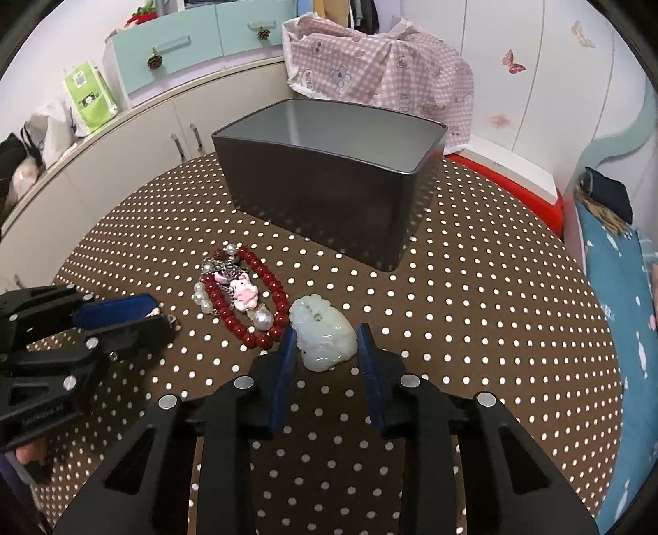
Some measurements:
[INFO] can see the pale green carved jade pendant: Yes.
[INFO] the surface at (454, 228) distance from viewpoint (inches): 7
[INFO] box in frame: Yes.
